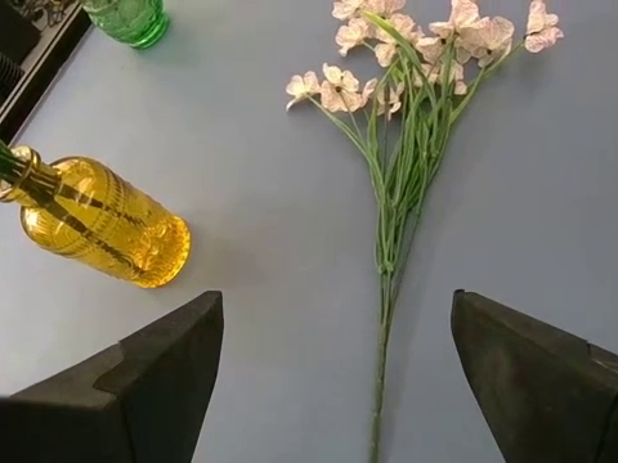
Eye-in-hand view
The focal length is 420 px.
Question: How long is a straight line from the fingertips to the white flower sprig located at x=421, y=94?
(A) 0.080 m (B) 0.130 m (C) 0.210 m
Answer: C

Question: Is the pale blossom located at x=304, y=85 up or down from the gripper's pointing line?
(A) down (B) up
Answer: B

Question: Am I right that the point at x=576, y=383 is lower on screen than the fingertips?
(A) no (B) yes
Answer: B

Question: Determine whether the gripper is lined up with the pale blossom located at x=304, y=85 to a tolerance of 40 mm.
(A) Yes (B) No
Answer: B

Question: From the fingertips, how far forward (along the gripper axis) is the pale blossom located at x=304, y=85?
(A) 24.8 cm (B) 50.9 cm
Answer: A

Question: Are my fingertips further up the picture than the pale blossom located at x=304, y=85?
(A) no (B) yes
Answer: A

